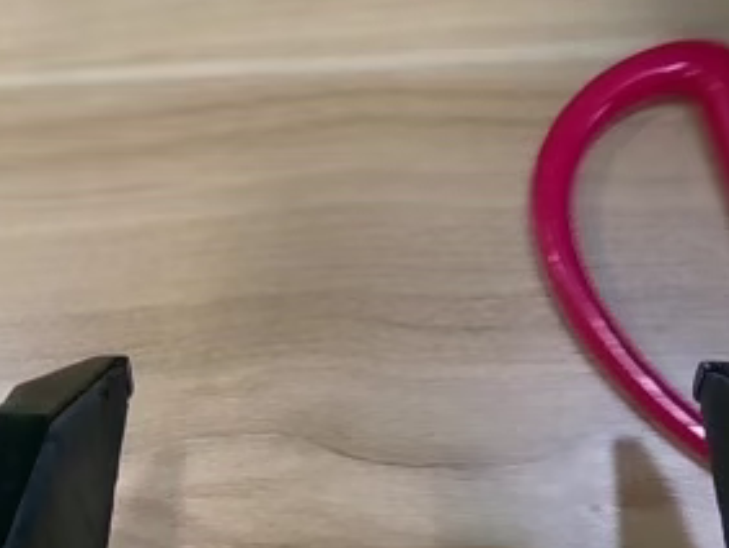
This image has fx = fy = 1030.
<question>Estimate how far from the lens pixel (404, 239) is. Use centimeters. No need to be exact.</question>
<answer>18 centimeters</answer>
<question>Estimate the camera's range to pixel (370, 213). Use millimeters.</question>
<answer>179 millimeters</answer>
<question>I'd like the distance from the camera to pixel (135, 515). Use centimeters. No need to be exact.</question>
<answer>17 centimeters</answer>
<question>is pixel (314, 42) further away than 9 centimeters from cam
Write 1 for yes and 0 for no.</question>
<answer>1</answer>
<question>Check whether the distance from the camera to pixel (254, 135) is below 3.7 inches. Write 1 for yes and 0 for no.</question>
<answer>0</answer>
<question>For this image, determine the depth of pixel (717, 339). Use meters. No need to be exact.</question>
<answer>0.16 meters</answer>
